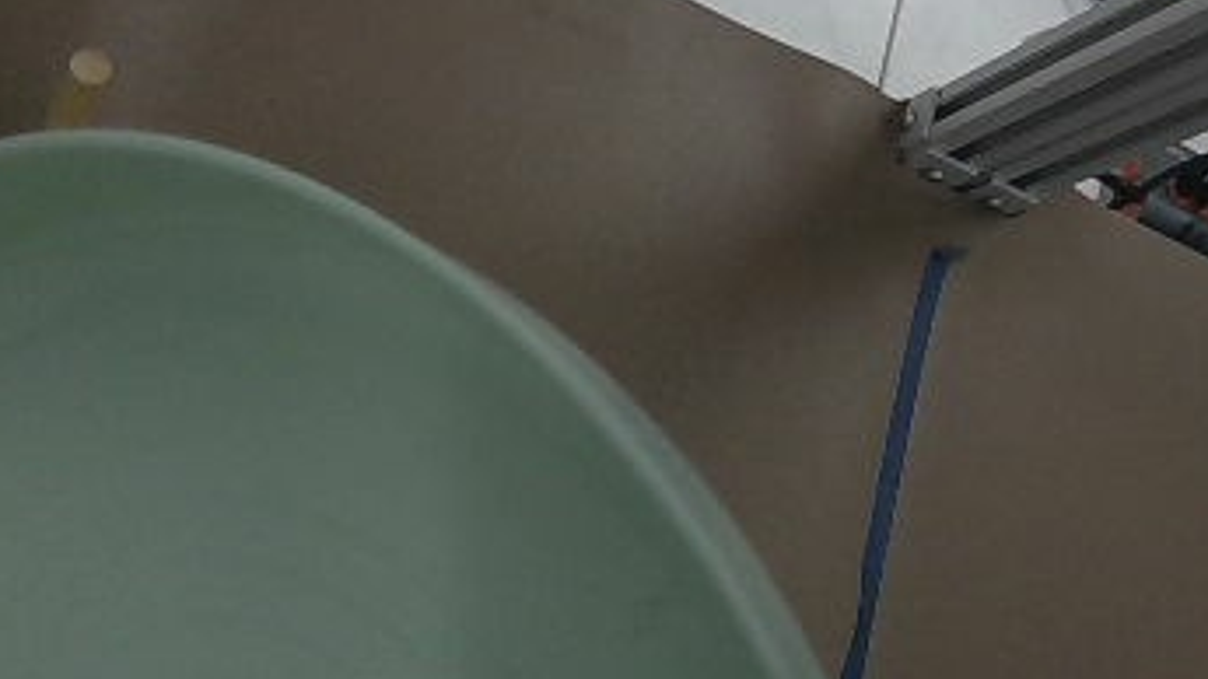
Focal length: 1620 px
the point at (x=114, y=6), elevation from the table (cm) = 0.0
